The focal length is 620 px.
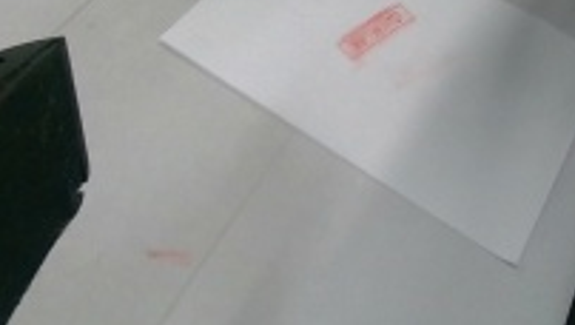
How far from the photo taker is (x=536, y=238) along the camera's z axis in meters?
0.21

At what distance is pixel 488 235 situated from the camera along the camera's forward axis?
0.21 meters

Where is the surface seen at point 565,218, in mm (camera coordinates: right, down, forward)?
(98, 20, 213)

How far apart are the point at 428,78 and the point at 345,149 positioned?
1.83 inches

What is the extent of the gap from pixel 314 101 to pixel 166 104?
0.170 ft

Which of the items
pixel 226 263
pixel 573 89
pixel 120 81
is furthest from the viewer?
pixel 573 89

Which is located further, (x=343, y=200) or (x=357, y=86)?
(x=357, y=86)

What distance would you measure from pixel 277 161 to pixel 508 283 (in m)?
0.09

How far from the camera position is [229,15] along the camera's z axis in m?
0.23

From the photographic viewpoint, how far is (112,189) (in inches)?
7.88

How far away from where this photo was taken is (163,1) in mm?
235

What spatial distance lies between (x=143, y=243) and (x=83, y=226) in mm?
19

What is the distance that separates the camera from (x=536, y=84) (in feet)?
0.78

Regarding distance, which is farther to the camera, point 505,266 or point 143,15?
point 143,15

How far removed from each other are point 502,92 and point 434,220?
63mm

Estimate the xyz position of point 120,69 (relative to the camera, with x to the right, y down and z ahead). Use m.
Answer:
(-0.058, -0.033, 0.220)

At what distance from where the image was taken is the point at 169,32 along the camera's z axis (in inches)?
8.99

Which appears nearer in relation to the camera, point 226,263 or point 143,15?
point 226,263

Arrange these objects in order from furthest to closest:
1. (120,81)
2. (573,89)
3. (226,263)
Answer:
(573,89) > (120,81) > (226,263)

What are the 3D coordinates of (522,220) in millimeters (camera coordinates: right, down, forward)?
(82, 20, 211)

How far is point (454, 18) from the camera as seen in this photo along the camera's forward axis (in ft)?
0.81

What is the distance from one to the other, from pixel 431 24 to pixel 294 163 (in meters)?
0.09

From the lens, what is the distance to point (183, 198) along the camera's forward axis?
0.661 ft
